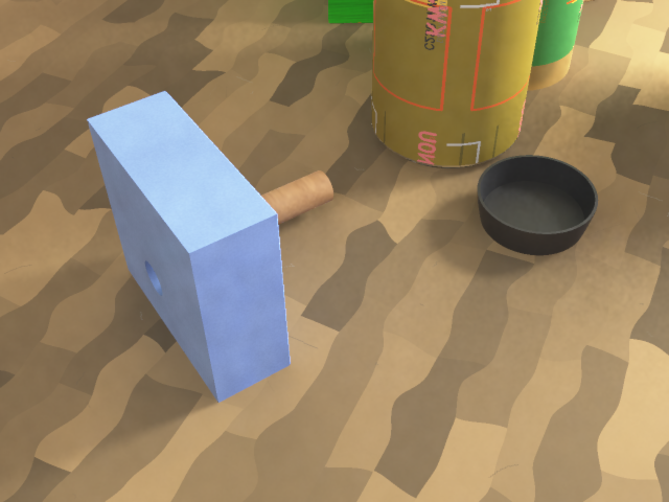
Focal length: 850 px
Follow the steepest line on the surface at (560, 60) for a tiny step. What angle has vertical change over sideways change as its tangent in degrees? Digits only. 89
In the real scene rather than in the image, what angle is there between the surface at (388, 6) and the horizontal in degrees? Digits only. 90
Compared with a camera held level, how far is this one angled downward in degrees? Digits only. 45
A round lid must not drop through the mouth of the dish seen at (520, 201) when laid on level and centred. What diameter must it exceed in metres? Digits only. 0.049
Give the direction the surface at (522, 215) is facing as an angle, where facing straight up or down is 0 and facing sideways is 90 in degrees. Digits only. 0
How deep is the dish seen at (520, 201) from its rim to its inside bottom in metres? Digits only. 0.013
